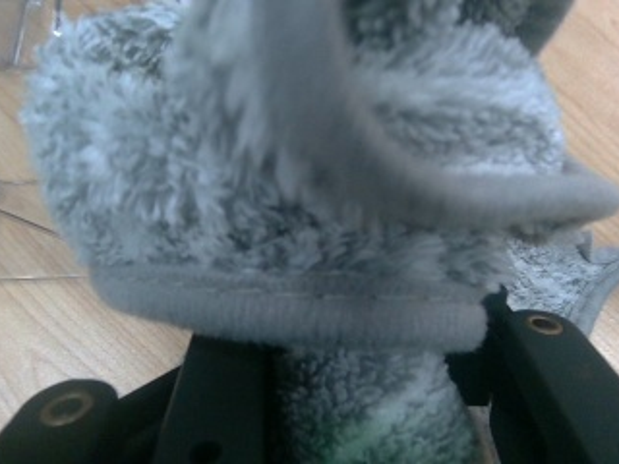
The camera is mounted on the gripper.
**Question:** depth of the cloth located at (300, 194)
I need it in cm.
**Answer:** 6.6 cm

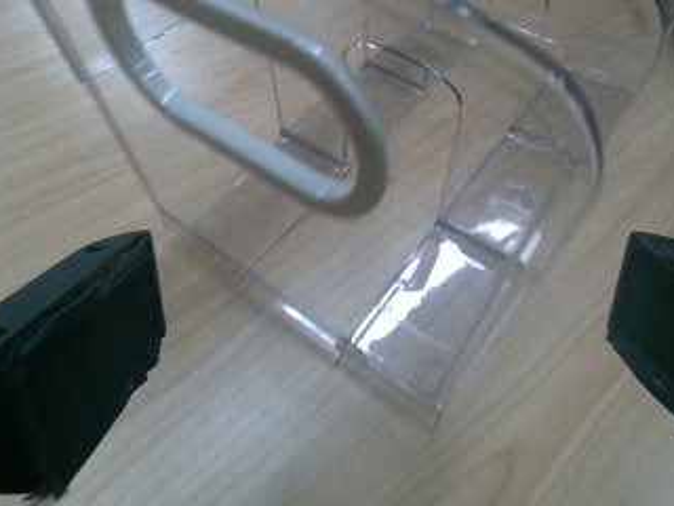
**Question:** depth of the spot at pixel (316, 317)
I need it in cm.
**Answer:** 19.3 cm

